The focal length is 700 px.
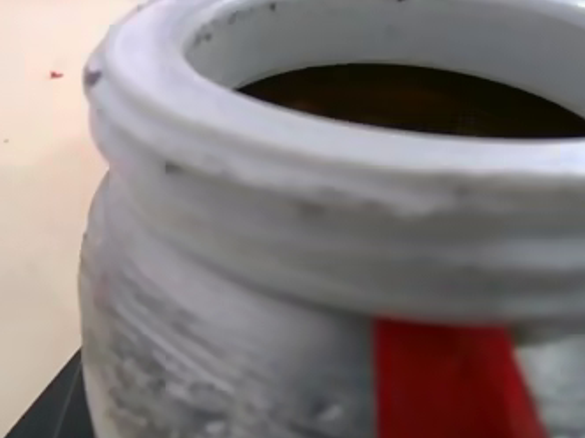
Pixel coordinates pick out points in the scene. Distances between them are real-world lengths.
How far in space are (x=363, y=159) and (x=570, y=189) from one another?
0.015m

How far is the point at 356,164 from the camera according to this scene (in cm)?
5.0

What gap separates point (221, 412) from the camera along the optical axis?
5.7cm

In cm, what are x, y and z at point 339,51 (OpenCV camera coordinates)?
(0.4, -1.6, 6.9)

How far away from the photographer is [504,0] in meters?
0.063

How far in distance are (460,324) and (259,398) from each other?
0.017 m

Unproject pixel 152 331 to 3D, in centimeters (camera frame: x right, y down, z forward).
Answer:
(-1.2, 1.0, 5.9)

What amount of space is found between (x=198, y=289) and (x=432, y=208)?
0.066 feet

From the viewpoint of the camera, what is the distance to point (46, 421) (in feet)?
0.222

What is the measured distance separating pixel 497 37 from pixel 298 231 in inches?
1.14

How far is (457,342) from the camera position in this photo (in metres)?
0.053

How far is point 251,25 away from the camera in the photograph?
6.3cm

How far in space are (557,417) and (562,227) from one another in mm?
15

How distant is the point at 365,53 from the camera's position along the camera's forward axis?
69 mm

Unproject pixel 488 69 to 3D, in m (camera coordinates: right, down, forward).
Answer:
(0.019, -0.014, 0.068)

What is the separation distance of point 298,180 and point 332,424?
0.020 metres

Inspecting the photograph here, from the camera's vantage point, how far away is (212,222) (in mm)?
54

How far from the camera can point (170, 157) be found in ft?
0.179
